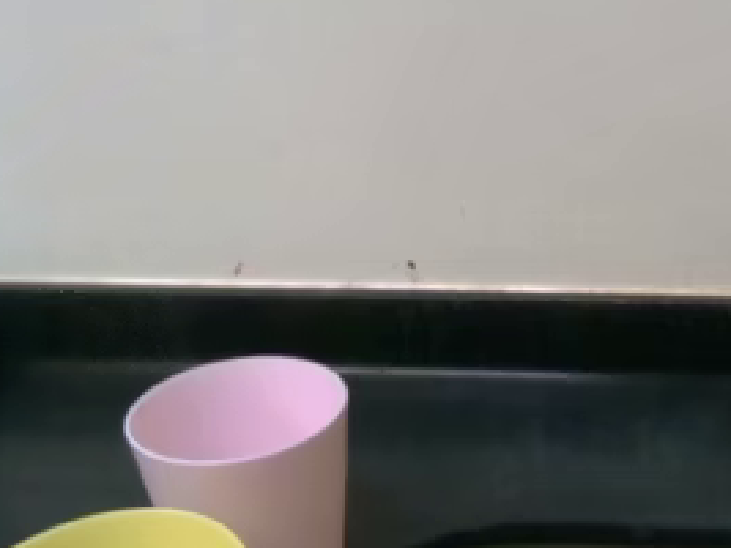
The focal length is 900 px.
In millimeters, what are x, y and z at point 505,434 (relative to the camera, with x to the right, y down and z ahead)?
(71, 80, 441)

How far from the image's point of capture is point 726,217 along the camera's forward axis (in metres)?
0.471

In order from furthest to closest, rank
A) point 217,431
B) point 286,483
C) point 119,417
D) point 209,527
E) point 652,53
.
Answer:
1. point 119,417
2. point 652,53
3. point 217,431
4. point 286,483
5. point 209,527

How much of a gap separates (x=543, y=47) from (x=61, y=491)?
0.316 meters

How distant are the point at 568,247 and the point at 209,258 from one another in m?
0.204

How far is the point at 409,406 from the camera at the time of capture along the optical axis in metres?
0.477

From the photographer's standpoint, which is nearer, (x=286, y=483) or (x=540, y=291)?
(x=286, y=483)

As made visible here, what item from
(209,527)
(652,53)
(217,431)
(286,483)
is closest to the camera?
(209,527)

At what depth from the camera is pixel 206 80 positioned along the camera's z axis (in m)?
0.502

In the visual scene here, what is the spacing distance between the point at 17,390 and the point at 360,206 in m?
0.215

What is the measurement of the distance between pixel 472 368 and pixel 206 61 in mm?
216

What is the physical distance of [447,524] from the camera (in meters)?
0.377

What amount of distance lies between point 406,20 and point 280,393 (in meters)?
0.217

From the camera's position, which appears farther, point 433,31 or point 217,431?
point 433,31

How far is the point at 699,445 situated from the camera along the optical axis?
0.417 metres

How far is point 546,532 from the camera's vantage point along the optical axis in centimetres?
37.2

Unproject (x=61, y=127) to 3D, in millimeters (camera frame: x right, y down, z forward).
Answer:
(-160, -77, 526)

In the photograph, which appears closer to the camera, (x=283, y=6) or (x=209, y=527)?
(x=209, y=527)

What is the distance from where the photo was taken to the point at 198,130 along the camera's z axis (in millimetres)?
512

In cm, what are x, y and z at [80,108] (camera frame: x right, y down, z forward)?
(-14.8, -8.7, 52.0)

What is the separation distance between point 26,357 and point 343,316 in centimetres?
18.9

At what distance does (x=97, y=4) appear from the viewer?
499 mm

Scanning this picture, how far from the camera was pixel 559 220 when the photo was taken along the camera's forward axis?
490 mm
